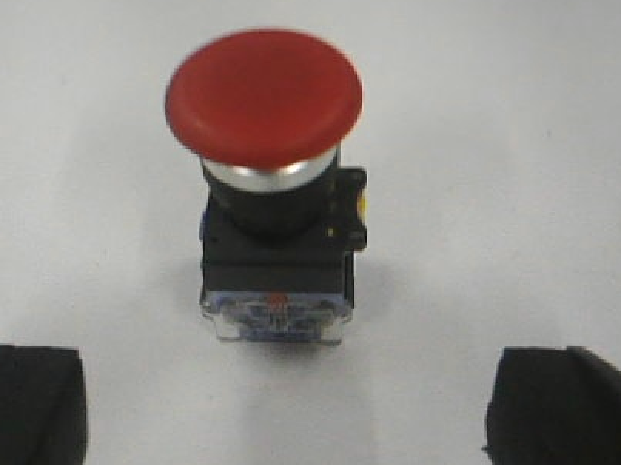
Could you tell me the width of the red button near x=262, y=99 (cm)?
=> 4
